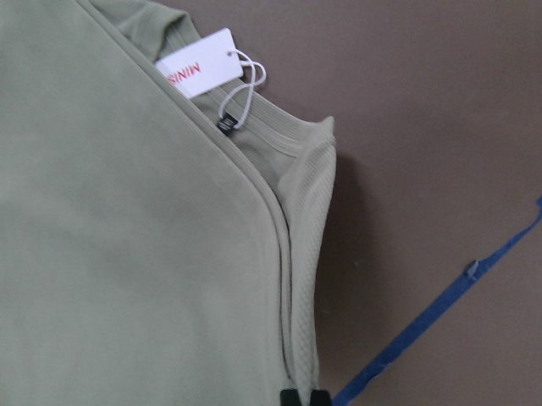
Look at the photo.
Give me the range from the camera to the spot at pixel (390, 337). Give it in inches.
10.9 inches from the camera.
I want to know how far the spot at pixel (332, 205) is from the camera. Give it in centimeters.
That's 28.5 centimeters.
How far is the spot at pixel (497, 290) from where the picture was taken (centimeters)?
I'd estimate 25.7 centimeters.
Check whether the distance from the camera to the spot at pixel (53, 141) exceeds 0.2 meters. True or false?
true
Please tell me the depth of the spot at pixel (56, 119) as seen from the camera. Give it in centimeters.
It's roughly 31.4 centimeters from the lens.
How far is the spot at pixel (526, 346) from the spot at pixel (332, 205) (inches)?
roughly 6.1 inches
